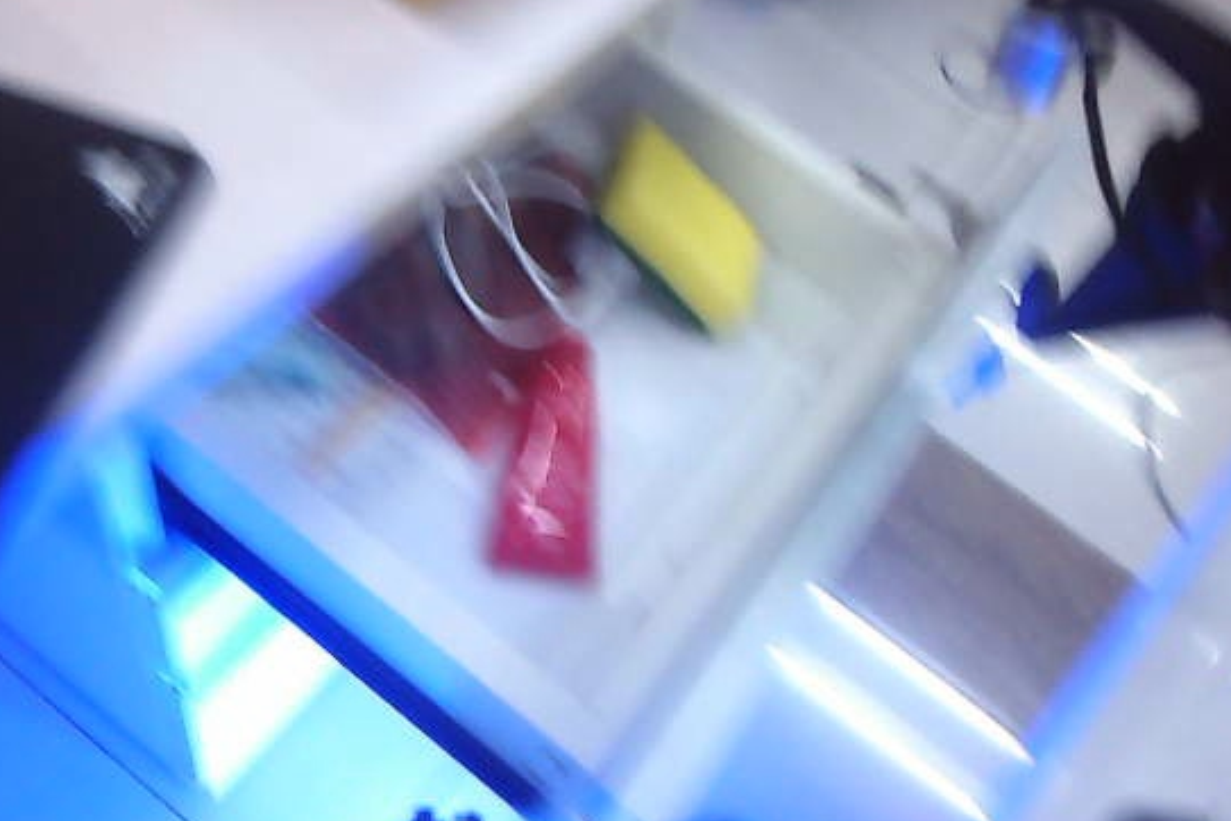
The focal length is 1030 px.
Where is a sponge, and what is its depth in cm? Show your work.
Pixel: (683, 223)
Endpoints: (614, 159), (755, 300)
Apparent size = sqrt((755 - 614)**2 + (300 - 159)**2) = 199 px
True size ~ 10.8 cm
Distance = focal length * true size / apparent size = 1030 * 10.8 / 199 = 55.9 cm
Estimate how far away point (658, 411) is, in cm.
54.0
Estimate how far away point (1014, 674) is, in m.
1.226
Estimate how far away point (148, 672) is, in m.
0.642
